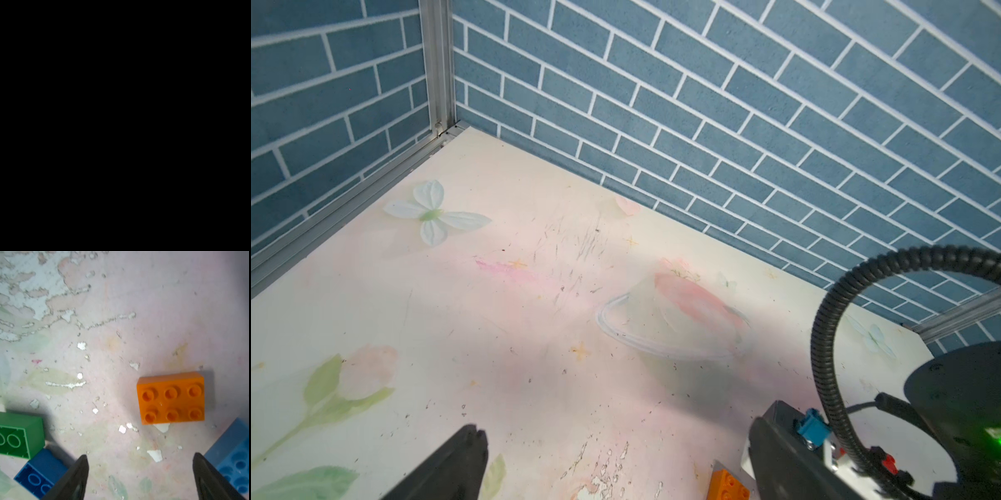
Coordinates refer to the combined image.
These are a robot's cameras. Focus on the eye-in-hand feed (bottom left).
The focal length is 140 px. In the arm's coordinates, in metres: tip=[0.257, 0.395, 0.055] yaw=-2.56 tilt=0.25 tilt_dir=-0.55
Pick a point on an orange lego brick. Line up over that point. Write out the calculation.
Orange lego brick: pixel (171, 398)
Where the gripper would land: (141, 426)
Offset right in the picture ≈ 0.023 m
Offset up in the picture ≈ 0.036 m
Picture right, in the arm's axes = (cos(yaw), sin(yaw)) = (cos(-2.56), sin(-2.56)) = (-0.836, -0.549)
Picture up, in the arm's axes = (-sin(yaw), cos(yaw)) = (0.549, -0.836)
Move = offset right · picture right + offset up · picture up = 0.023 · (-0.836, -0.549) + 0.036 · (0.549, -0.836) = (0.001, -0.043) m
Goal = tip + move = (0.257, 0.395) + (0.001, -0.043) = (0.258, 0.352) m
Distance to move = √(0.001² + (-0.043)²) = 0.043 m
Lined up already (within 0.02 m)? 0.043 ≥ 0.02, so no
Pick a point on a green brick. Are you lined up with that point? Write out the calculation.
Green brick: pixel (10, 435)
Where the gripper would land: (141, 426)
Offset right in the picture ≈ -0.120 m
Offset up in the picture ≈ -0.005 m
Picture right, in the arm's axes = (cos(yaw), sin(yaw)) = (cos(-2.56), sin(-2.56)) = (-0.836, -0.549)
Picture up, in the arm's axes = (-sin(yaw), cos(yaw)) = (0.549, -0.836)
Move = offset right · picture right + offset up · picture up = -0.120 · (-0.836, -0.549) + (-0.005) · (0.549, -0.836) = (0.098, 0.070) m
Goal = tip + move = (0.257, 0.395) + (0.098, 0.070) = (0.355, 0.465) m
Distance to move = √(0.098² + 0.070²) = 0.120 m
Lined up (within 0.02 m)? 0.120 ≥ 0.02, so no
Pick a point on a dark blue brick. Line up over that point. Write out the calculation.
Dark blue brick: pixel (38, 475)
Where the gripper would land: (141, 426)
Offset right in the picture ≈ -0.103 m
Offset up in the picture ≈ -0.051 m
Picture right, in the arm's axes = (cos(yaw), sin(yaw)) = (cos(-2.56), sin(-2.56)) = (-0.836, -0.549)
Picture up, in the arm's axes = (-sin(yaw), cos(yaw)) = (0.549, -0.836)
Move = offset right · picture right + offset up · picture up = -0.103 · (-0.836, -0.549) + (-0.051) · (0.549, -0.836) = (0.058, 0.099) m
Goal = tip + move = (0.257, 0.395) + (0.058, 0.099) = (0.315, 0.494) m
Distance to move = √(0.058² + 0.099²) = 0.115 m
Lined up already (within 0.02 m)? 0.115 ≥ 0.02, so no
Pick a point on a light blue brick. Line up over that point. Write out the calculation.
Light blue brick: pixel (246, 460)
Where the gripper would land: (141, 426)
Offset right in the picture ≈ 0.081 m
Offset up in the picture ≈ -0.008 m
Picture right, in the arm's axes = (cos(yaw), sin(yaw)) = (cos(-2.56), sin(-2.56)) = (-0.836, -0.549)
Picture up, in the arm's axes = (-sin(yaw), cos(yaw)) = (0.549, -0.836)
Move = offset right · picture right + offset up · picture up = 0.081 · (-0.836, -0.549) + (-0.008) · (0.549, -0.836) = (-0.072, -0.038) m
Goal = tip + move = (0.257, 0.395) + (-0.072, -0.038) = (0.185, 0.357) m
Distance to move = √((-0.072)² + (-0.038)²) = 0.081 m
Lined up already (within 0.02 m)? 0.081 ≥ 0.02, so no
